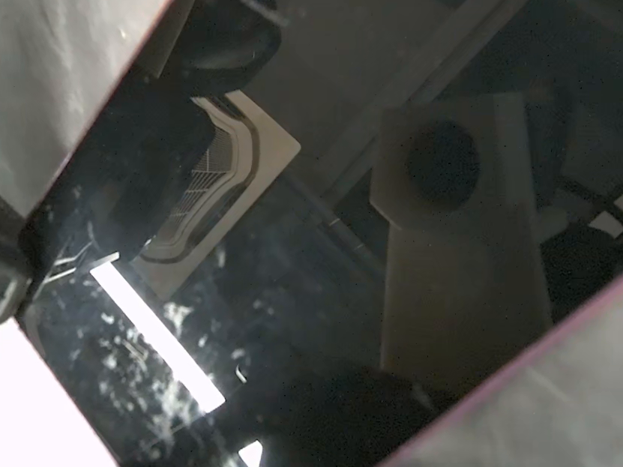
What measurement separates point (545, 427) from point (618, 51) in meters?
0.054

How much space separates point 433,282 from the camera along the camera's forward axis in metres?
0.090

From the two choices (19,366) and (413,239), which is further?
(19,366)

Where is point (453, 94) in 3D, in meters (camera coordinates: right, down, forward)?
(0.021, -0.021, 0.087)

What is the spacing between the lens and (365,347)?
0.093 meters

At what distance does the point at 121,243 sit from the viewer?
0.331ft

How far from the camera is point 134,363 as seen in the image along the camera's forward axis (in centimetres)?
10.4

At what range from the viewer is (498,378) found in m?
0.089

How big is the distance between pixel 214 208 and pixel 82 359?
0.154ft

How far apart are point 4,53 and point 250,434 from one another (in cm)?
9.5

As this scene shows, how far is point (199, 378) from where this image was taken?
101 mm

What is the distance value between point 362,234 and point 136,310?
0.160 feet

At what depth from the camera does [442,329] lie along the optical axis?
0.296ft

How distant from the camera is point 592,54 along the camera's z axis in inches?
3.25

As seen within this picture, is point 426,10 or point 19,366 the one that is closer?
point 426,10

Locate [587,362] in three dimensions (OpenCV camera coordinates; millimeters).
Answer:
(39, 18, 87)

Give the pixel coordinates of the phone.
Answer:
(423, 181)
